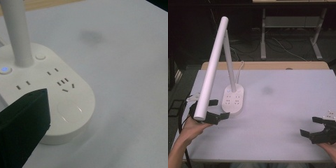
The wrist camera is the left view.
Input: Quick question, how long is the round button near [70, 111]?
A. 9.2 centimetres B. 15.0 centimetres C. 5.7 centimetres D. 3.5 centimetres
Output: D
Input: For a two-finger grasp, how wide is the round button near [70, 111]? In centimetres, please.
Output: 2.3 centimetres
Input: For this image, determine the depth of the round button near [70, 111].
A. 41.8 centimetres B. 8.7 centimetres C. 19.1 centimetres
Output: C
